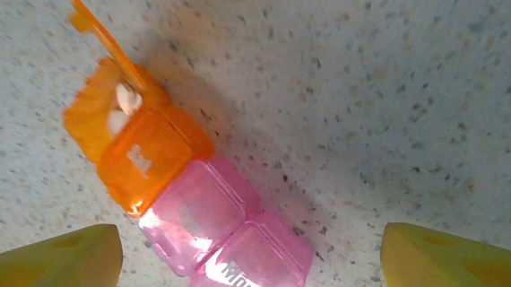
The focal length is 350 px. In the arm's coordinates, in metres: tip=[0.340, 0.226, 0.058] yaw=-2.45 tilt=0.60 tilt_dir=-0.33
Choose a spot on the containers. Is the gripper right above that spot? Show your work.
Containers: at (200, 206)
Going straight down, the gripper lands at: (290, 204)
Gap right in the image ~ -0.029 m
Gap up in the image ~ 0.002 m
Image right, in the arm's axes = (cos(yaw), sin(yaw)) = (cos(-2.45), sin(-2.45)) = (-0.770, -0.638)
Image up, in the arm's axes = (-sin(yaw), cos(yaw)) = (0.638, -0.770)
Move = gap right * image right + gap up * image up = -0.029 * (-0.770, -0.638) + 0.002 * (0.638, -0.770) = (0.024, 0.017) m
New position = tip + move = (0.340, 0.226) + (0.024, 0.017) = (0.364, 0.243) m
Length of the move = sqrt(0.024**2 + 0.017**2) = 0.029 m
Lined up (within 0.02 m)? 0.029 >= 0.02, so no
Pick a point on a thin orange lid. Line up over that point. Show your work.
Thin orange lid: at (96, 30)
Going straight down, the gripper lands at: (290, 204)
Gap right in the image ~ -0.045 m
Gap up in the image ~ 0.060 m
Image right, in the arm's axes = (cos(yaw), sin(yaw)) = (cos(-2.45), sin(-2.45)) = (-0.770, -0.638)
Image up, in the arm's axes = (-sin(yaw), cos(yaw)) = (0.638, -0.770)
Move = gap right * image right + gap up * image up = -0.045 * (-0.770, -0.638) + 0.060 * (0.638, -0.770) = (0.073, -0.017) m
New position = tip + move = (0.340, 0.226) + (0.073, -0.017) = (0.413, 0.209) m
Length of the move = sqrt(0.073**2 + (-0.017)**2) = 0.075 m
Already lined up (within 0.02 m)? 0.075 >= 0.02, so no
